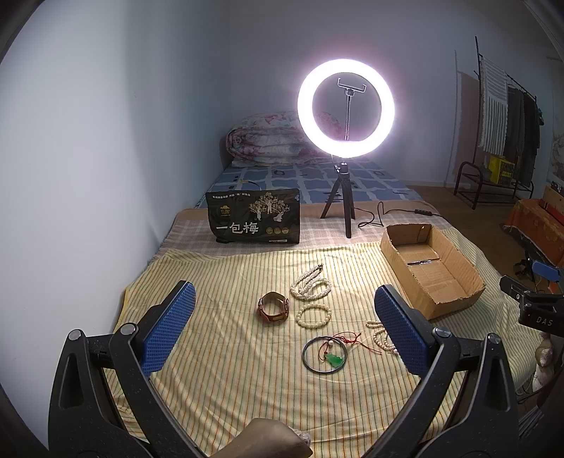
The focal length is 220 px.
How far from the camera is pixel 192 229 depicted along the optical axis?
629mm

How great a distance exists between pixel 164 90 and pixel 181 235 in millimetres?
479

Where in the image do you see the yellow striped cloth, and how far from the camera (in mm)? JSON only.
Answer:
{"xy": [225, 352], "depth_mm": 298}

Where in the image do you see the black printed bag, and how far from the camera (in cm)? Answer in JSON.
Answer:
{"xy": [254, 220], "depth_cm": 54.2}

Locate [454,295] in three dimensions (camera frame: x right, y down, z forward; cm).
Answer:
(37.2, 15.8, 34.1)

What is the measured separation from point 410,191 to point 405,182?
120.3cm

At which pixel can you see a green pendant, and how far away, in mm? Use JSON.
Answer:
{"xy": [334, 359], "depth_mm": 284}

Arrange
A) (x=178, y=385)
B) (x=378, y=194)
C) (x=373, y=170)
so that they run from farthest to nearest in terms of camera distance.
1. (x=373, y=170)
2. (x=378, y=194)
3. (x=178, y=385)

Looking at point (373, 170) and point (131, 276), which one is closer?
point (131, 276)

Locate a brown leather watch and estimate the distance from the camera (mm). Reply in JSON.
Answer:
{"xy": [273, 310], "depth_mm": 377}

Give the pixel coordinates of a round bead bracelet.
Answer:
[314, 314]

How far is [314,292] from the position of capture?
41.3cm

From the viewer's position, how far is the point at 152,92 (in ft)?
1.535

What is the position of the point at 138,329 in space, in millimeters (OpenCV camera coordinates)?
(-56, 42, 63)

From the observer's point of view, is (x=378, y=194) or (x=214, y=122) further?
(x=214, y=122)

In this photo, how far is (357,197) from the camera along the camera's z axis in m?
0.846

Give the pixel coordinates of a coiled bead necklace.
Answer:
(310, 284)

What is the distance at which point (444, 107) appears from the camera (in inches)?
58.00

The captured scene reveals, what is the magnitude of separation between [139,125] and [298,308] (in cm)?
57.8

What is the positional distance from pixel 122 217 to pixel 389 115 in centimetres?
70.0

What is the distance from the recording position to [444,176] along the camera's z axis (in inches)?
72.30

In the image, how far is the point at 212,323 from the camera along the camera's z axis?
34.6cm

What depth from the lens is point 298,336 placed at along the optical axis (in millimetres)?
328
